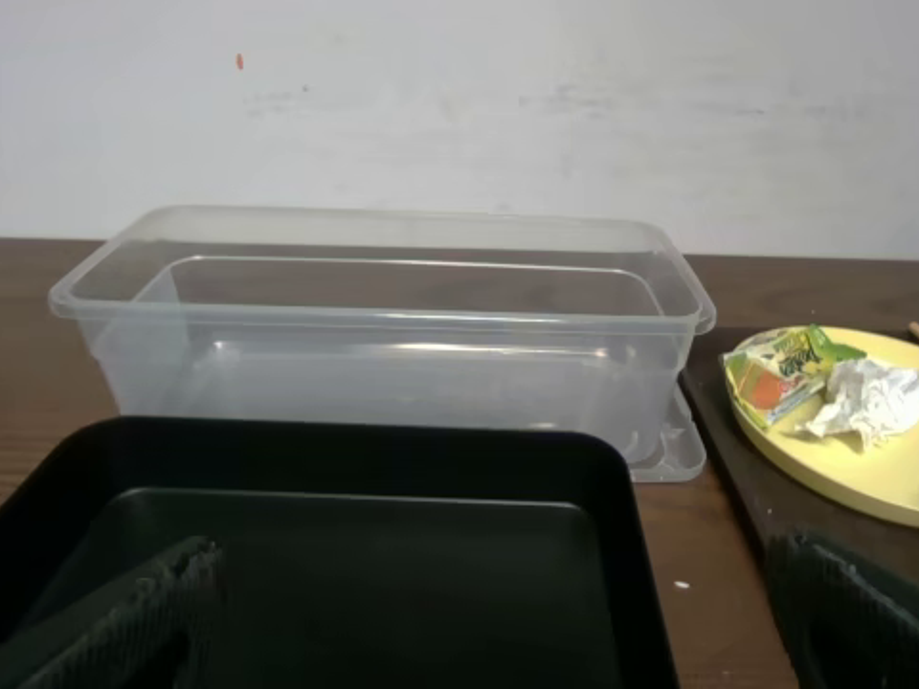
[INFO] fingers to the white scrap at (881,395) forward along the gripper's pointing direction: 24.8 cm.
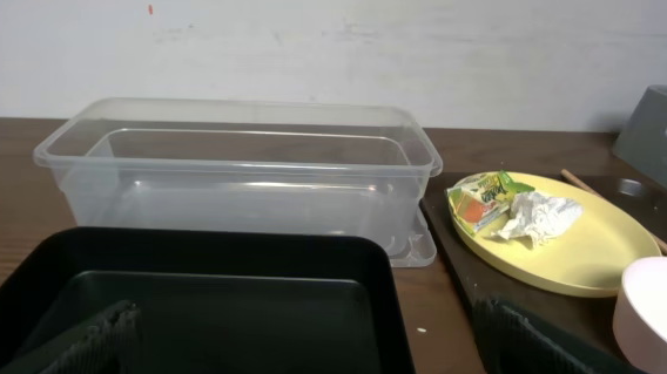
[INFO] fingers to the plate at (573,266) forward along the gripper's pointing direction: 20.7 cm.
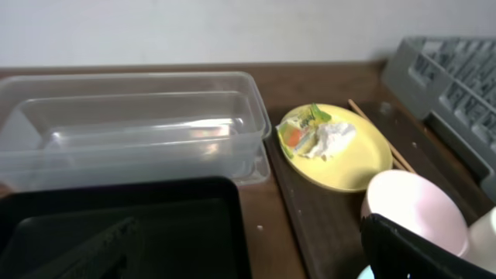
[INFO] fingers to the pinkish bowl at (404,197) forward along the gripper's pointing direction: 20.9 cm.
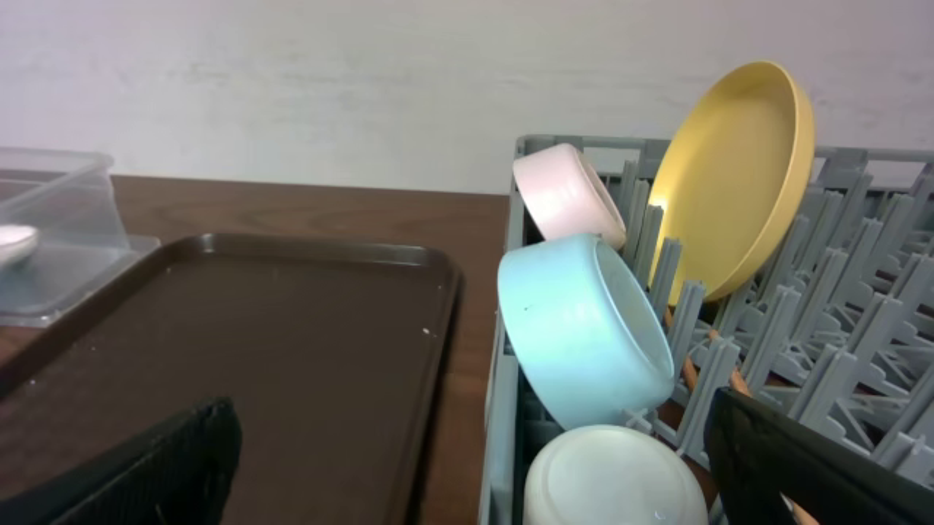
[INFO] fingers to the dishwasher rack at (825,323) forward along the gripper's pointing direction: 23.4 cm.
